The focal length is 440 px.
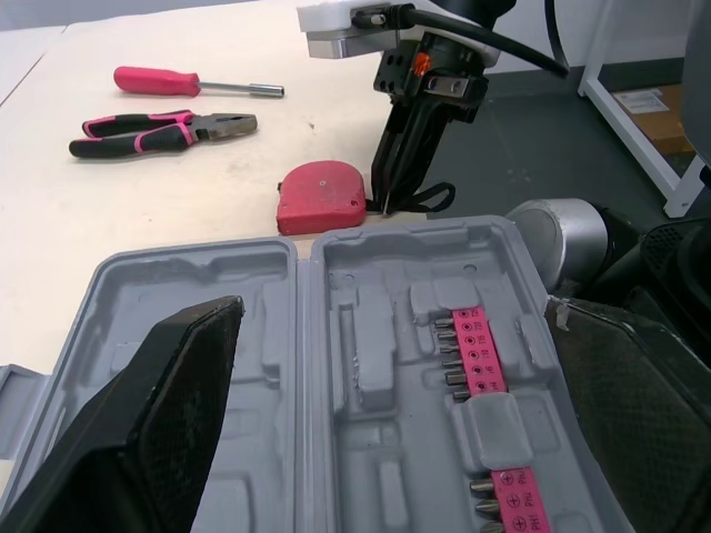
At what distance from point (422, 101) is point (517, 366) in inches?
6.08

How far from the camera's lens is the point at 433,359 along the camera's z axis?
215 millimetres

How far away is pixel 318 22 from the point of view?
21.1cm

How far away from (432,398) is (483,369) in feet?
0.089

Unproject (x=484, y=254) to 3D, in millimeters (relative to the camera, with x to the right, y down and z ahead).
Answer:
(74, -9, 257)

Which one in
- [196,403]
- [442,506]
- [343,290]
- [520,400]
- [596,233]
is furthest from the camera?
[596,233]

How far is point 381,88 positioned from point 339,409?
19.2 centimetres

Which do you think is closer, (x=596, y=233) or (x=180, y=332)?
(x=180, y=332)

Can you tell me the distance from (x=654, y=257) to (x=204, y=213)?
30.1 cm

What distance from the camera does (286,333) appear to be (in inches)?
8.49

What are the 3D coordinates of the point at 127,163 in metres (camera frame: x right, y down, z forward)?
(-0.191, -0.089, 0.358)

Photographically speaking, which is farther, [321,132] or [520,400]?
[321,132]

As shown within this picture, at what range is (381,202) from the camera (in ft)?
0.951

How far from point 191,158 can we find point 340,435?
26.7cm

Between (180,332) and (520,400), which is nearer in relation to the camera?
(180,332)

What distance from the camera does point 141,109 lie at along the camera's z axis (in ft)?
1.366

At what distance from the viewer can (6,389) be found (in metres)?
0.191

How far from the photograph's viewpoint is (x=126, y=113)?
414 mm

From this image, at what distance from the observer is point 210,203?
12.52 inches

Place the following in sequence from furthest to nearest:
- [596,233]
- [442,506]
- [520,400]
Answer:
[596,233] → [520,400] → [442,506]

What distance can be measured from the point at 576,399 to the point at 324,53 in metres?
0.200

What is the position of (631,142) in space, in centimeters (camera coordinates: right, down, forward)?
(91.2, -43.0, 145.3)

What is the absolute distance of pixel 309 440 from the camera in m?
0.181
